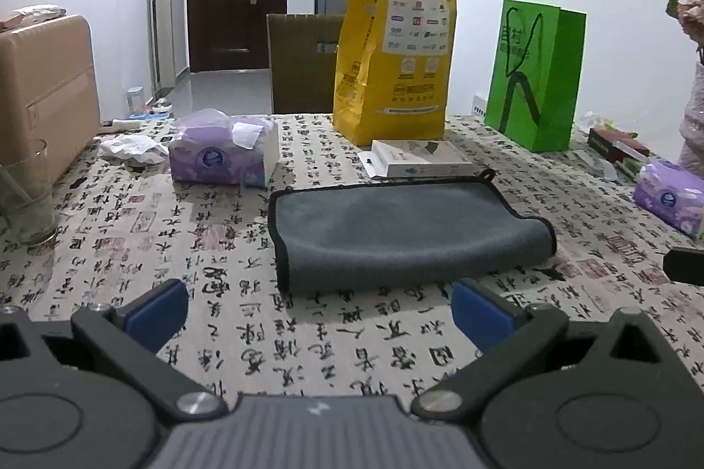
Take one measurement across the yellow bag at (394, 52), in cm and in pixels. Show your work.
Physical size: about 18.8 cm
Opposite edges: (338, 47), (451, 59)
Apparent size = sqrt((451 - 338)^2 + (59 - 47)^2) = 114 px
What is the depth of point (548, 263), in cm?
38.4
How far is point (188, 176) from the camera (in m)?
0.525
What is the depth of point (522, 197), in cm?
51.7
